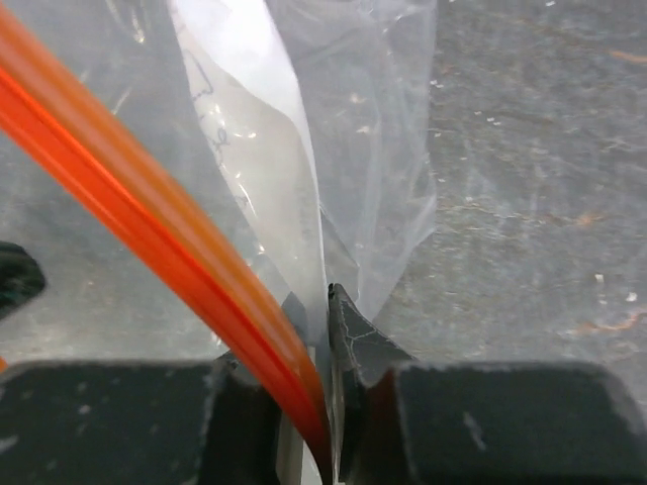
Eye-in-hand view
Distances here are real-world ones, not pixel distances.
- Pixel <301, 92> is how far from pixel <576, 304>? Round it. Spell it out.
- thirty-one centimetres
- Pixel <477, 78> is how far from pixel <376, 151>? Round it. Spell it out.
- twelve centimetres
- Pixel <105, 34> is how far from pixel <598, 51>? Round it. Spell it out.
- forty-two centimetres
